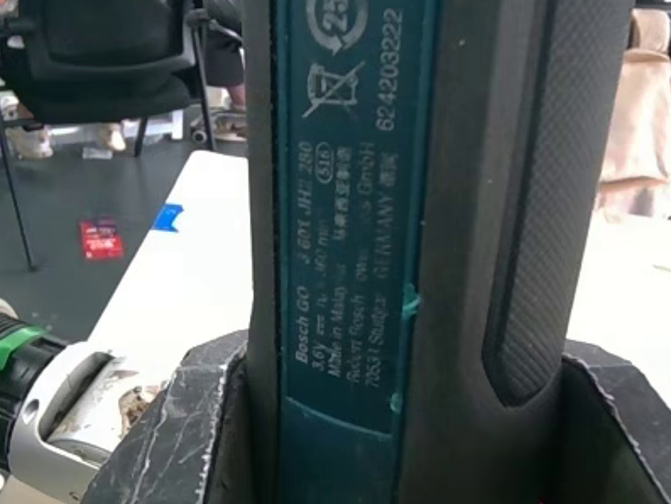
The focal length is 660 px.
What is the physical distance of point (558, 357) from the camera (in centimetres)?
6.9

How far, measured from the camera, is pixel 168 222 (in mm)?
523

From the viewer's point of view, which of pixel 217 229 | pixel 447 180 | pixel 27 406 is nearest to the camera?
pixel 447 180

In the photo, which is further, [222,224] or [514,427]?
[222,224]

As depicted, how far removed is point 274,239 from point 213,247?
0.446 metres

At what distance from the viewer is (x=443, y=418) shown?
0.064 m

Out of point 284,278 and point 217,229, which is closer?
point 284,278

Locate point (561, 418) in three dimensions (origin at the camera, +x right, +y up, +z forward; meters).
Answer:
(0.027, -0.019, 0.076)

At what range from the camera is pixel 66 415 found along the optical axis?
25.0cm

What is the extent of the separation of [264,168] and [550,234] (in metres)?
0.027

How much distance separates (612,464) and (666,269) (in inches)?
22.19

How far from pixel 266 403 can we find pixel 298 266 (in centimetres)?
1.7

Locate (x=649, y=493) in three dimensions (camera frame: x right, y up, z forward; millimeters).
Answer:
(29, -22, 59)

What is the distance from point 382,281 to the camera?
0.061 meters

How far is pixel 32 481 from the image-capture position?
0.248 meters

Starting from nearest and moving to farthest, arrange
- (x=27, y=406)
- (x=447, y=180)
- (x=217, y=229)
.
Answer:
(x=447, y=180) < (x=27, y=406) < (x=217, y=229)

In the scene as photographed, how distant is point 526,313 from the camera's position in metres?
0.063

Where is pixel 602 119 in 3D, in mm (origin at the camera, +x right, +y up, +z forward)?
(25, 12, 61)

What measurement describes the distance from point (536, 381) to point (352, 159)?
30mm

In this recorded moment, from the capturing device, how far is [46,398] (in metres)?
0.243

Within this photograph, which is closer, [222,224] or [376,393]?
[376,393]

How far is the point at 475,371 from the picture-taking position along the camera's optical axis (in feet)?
0.206
